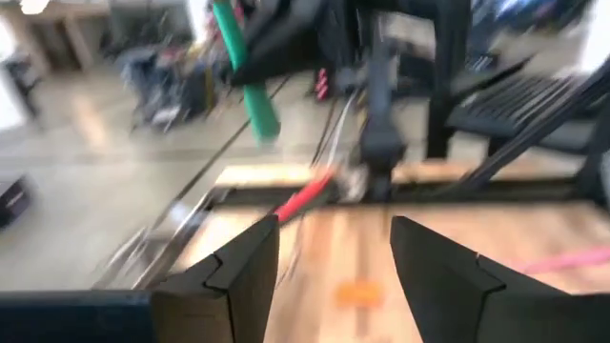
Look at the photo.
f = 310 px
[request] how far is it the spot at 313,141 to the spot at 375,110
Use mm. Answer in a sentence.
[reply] The 3D distance between the spot at 313,141 and the spot at 375,110 comes to 2706 mm.
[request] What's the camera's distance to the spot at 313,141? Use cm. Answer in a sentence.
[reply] In this image, the depth of the spot at 313,141 is roughly 323.2 cm.
